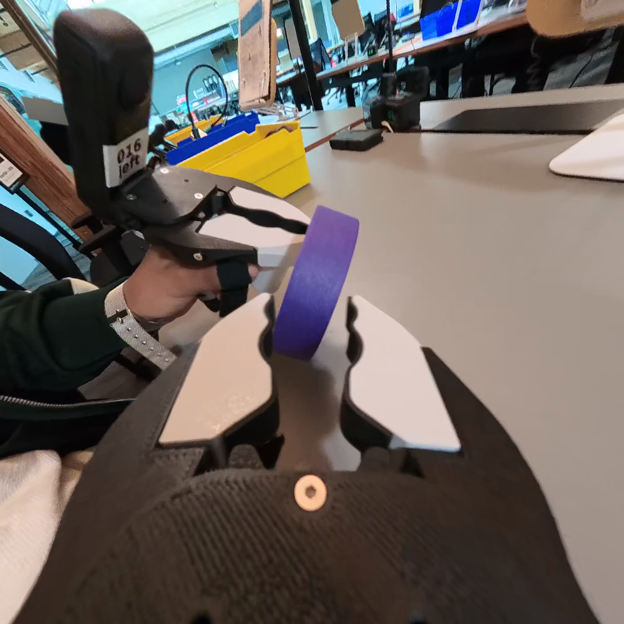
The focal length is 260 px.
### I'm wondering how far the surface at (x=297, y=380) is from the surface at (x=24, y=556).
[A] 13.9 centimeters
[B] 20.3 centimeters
B

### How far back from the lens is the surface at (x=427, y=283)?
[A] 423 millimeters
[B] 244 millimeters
B

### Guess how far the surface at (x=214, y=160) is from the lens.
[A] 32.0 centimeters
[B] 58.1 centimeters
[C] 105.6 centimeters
B

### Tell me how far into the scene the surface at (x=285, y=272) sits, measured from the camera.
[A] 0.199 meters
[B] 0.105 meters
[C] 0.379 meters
A

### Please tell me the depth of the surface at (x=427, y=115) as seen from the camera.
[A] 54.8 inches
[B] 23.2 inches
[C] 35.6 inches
B

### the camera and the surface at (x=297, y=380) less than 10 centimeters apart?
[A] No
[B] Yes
A

